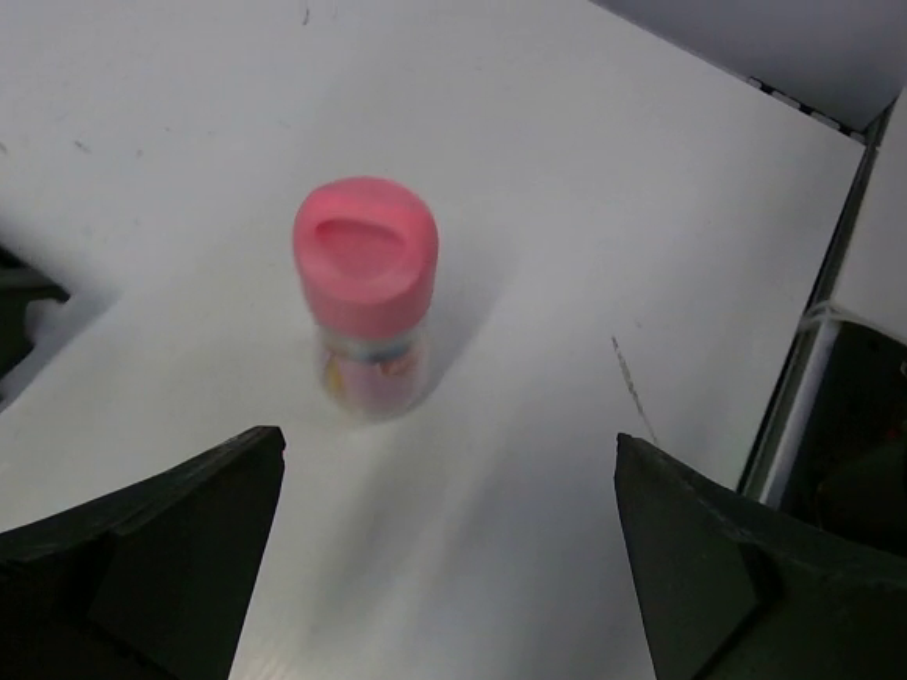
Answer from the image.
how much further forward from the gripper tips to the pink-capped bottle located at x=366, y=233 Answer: 56mm
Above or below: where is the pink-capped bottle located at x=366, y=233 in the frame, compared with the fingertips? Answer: above
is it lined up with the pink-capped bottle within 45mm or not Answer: yes
